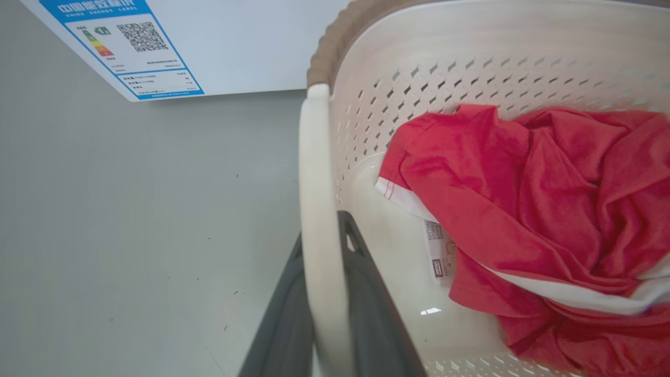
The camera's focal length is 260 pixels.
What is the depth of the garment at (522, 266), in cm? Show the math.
Physical span ≈ 19.7 cm
Opposite edges: (522, 115), (522, 356)
Apparent span = 356 - 115 = 241 px
Depth = focal length * physical span / apparent span = 260 * 19.7 / 241 = 21.3 cm
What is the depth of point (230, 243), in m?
0.243
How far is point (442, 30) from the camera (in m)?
0.157
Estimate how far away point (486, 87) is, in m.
0.206
